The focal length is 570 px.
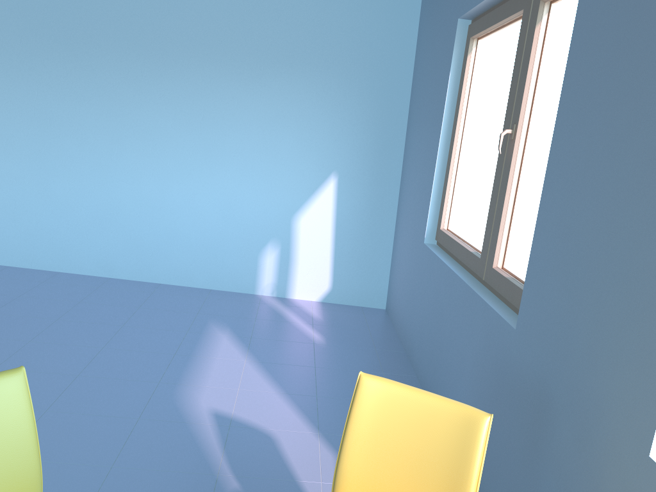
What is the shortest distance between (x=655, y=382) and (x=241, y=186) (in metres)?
3.43

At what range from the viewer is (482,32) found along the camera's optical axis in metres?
2.85

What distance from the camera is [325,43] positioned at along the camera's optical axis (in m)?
4.23

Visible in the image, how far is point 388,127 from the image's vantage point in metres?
4.30

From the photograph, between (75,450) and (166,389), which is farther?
(166,389)

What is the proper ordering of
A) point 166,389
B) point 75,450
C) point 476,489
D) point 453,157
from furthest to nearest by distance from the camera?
point 453,157 > point 166,389 > point 75,450 > point 476,489

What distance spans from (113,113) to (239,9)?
3.95 feet

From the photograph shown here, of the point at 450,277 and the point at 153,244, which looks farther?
the point at 153,244

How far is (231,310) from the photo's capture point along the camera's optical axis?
13.0 feet

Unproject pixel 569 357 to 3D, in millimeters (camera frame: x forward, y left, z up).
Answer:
(1547, -658, -303)

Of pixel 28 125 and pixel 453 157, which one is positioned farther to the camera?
pixel 28 125

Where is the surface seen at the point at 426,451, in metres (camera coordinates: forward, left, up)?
(1.36, -0.24, -0.49)

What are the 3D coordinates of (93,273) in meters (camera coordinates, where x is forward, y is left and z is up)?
(4.36, 1.80, -0.21)

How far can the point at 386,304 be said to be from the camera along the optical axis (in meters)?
4.38

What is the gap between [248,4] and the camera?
4.17 meters

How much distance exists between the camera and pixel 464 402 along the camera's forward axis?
2357mm

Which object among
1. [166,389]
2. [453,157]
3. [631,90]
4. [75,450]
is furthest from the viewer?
[453,157]

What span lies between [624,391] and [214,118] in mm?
3538

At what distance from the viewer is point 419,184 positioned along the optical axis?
3.67 m

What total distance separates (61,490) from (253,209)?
2.62 m

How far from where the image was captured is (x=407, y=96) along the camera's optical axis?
14.1 feet

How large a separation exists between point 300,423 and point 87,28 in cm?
327

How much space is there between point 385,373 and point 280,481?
3.97 ft
